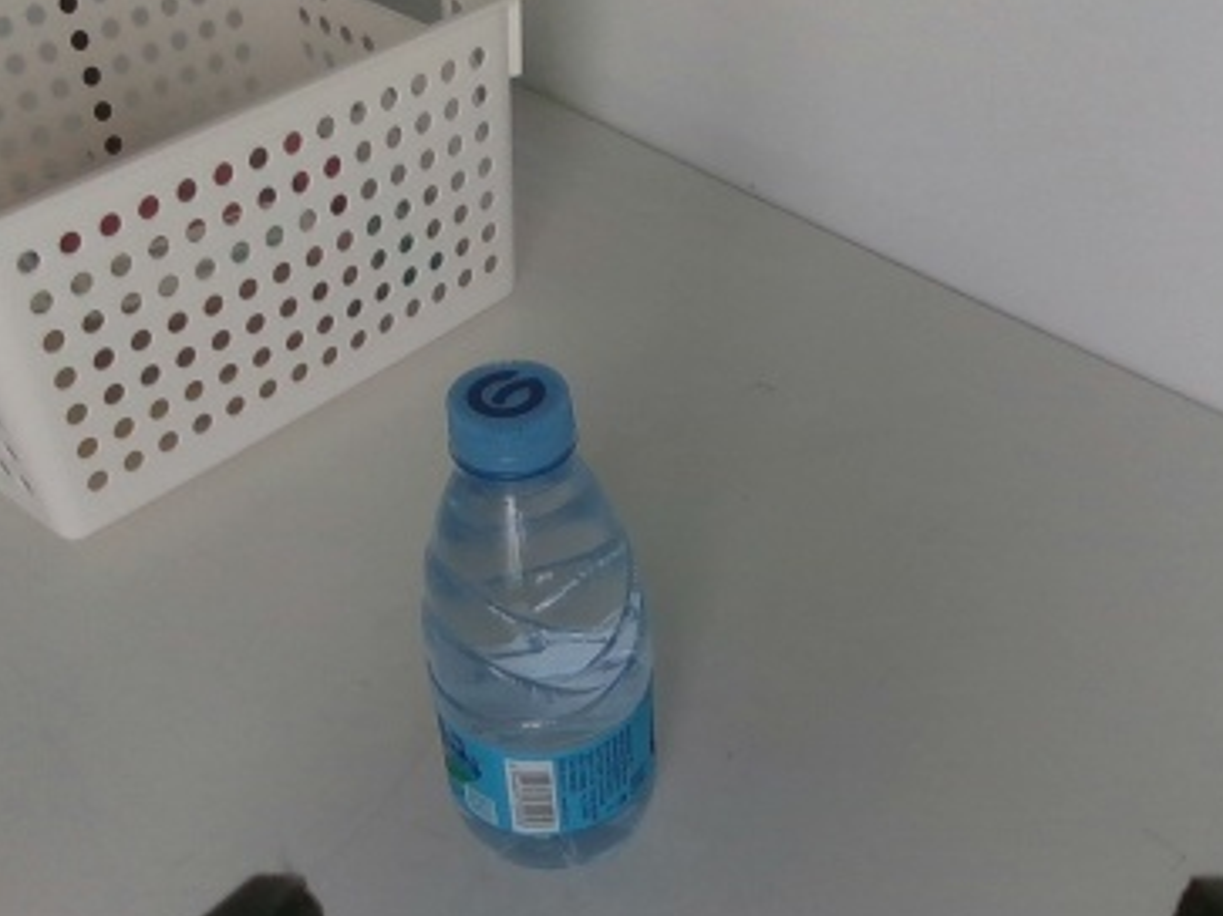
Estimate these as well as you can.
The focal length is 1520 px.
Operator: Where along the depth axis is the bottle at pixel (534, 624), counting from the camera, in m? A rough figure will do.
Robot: Roughly 0.41 metres
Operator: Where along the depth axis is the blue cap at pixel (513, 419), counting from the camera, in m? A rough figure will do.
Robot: Roughly 0.38 metres
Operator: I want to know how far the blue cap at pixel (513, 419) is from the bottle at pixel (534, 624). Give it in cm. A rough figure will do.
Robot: Roughly 6 centimetres
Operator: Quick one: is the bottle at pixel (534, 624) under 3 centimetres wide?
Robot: No
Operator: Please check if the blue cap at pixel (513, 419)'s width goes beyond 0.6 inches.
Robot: Yes
